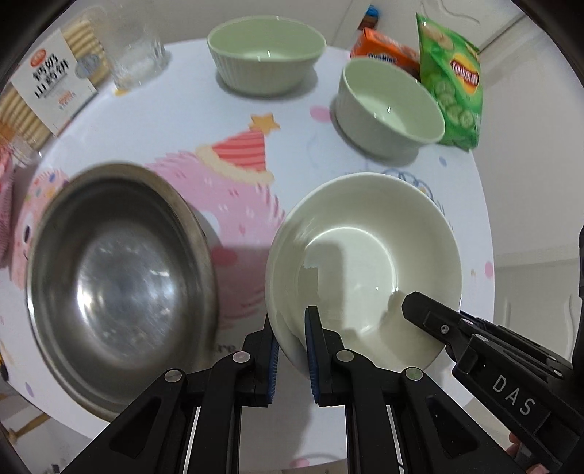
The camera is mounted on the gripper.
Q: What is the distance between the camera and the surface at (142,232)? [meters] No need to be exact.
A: 0.15
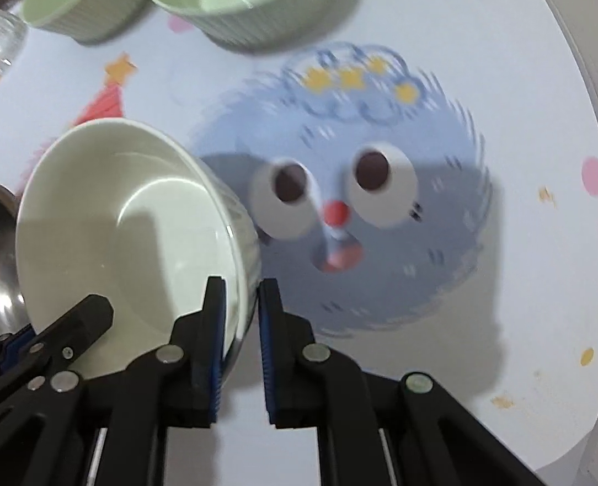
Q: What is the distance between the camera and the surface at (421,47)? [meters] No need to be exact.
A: 0.17
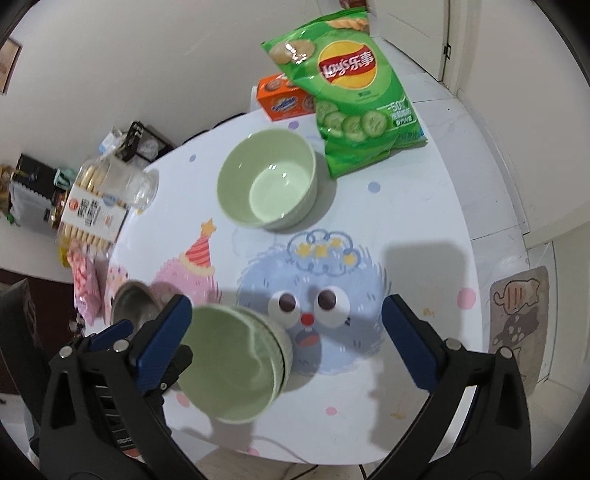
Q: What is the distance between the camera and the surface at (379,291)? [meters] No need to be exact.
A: 0.22
